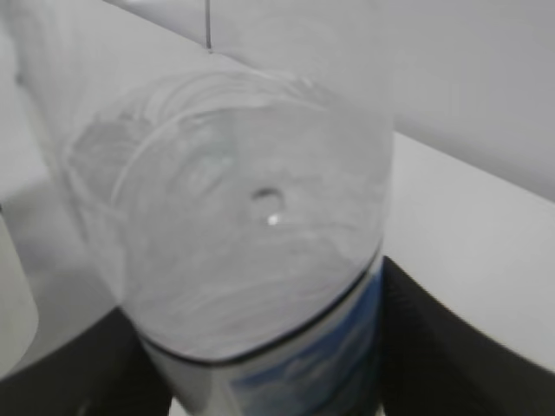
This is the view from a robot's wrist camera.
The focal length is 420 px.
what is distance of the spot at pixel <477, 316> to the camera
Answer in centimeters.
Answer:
26
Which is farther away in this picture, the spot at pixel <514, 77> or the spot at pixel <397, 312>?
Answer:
spot at pixel <514, 77>
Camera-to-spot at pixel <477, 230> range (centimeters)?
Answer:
32
